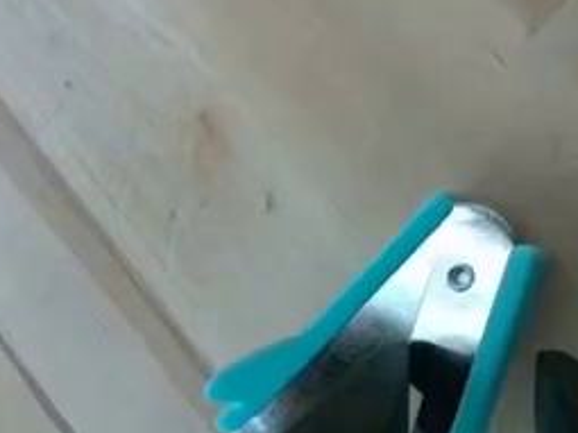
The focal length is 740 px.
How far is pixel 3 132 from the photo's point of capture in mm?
169

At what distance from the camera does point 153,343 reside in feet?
0.50

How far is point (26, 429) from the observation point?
0.585ft

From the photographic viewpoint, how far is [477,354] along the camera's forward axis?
4.00 inches

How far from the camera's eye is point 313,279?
0.13 metres

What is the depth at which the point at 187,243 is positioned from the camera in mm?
145

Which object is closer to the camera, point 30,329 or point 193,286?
point 193,286

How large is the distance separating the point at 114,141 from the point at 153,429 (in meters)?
0.06

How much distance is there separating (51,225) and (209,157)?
0.04 metres

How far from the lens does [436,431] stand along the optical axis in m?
0.10

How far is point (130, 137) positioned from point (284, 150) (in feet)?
0.12

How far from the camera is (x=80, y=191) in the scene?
15.9 cm

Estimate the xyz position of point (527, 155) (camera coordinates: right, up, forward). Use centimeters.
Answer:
(3.6, 0.9, 10.7)

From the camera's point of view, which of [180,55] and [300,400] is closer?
[300,400]

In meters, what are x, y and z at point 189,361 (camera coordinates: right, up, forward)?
(-0.019, -0.029, 0.149)

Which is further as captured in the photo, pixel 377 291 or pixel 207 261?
pixel 207 261
